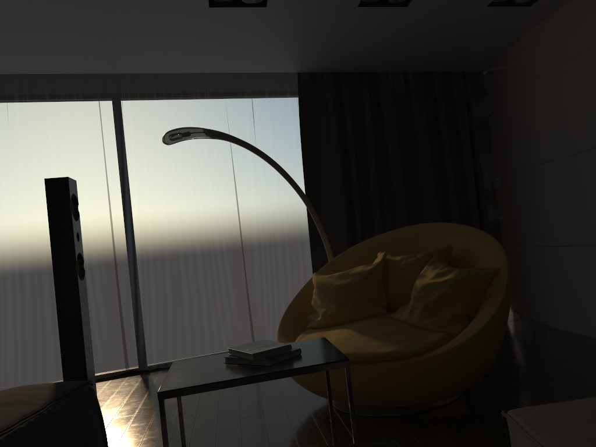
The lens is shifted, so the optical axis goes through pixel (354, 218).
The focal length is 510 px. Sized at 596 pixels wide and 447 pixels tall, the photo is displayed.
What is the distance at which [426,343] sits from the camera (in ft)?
8.45

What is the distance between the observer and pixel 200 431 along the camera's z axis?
281cm

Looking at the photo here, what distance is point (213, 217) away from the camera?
4.77m

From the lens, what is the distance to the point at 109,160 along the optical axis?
451 centimetres

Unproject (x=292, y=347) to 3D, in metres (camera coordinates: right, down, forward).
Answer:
(-0.24, 0.50, 1.98)

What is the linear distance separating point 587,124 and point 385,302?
2.00m

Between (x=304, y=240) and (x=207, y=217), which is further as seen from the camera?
(x=304, y=240)

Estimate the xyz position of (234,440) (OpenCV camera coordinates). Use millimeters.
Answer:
(-616, 1137, 2623)

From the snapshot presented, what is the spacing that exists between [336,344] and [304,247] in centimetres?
235

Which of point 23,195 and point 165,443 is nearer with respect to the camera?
point 165,443

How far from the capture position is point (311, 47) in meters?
4.07

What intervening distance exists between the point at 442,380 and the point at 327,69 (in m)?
3.11

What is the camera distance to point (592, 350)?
11.6 feet

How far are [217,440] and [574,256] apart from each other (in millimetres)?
2916

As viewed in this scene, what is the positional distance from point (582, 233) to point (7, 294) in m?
4.61

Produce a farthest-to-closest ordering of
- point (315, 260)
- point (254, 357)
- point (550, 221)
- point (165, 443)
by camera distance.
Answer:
point (315, 260), point (550, 221), point (254, 357), point (165, 443)

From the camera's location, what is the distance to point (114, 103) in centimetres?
457

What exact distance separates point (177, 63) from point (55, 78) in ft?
4.03

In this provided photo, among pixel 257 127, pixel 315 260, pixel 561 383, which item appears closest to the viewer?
pixel 561 383

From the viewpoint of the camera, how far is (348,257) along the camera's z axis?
3.71 m

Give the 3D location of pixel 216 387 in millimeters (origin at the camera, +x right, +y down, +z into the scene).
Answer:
(-426, 525, 1586)

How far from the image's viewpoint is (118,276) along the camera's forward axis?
446 cm

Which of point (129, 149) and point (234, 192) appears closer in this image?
point (129, 149)
